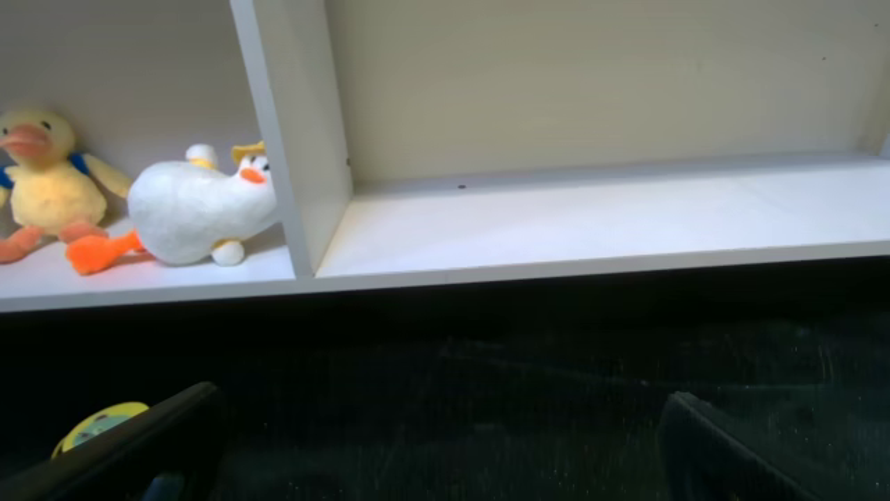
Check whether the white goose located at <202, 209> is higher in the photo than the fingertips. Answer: yes
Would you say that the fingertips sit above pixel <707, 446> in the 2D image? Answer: yes
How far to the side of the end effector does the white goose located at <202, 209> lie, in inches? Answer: left 7.0
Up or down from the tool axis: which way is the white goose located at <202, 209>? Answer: down
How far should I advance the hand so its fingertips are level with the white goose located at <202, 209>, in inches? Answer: 8.9
